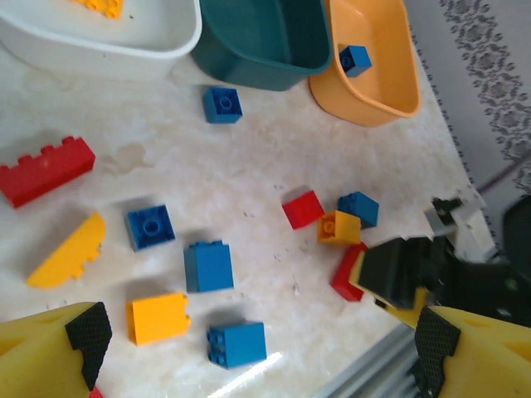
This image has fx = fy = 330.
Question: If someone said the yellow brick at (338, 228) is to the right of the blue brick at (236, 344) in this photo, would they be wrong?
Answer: no

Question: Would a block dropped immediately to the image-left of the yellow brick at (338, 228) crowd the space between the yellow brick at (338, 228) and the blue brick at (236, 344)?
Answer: yes

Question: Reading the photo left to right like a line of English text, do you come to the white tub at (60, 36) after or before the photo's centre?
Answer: before

